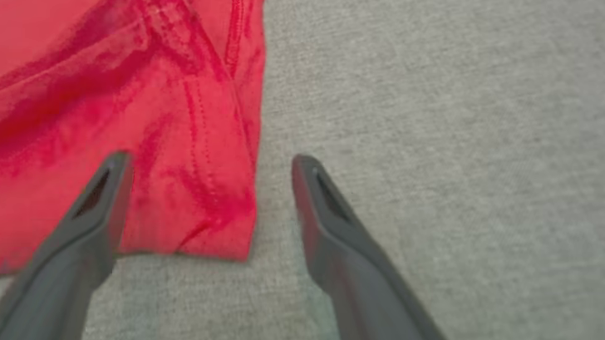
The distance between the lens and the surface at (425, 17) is 16.7 centimeters.
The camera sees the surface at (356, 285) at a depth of 7.6 centimeters.
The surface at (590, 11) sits 16.4 centimeters from the camera.
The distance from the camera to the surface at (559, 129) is 13.9 centimeters.
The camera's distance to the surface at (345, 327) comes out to 7.7 centimeters.
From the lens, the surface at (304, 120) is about 14.4 centimeters away.
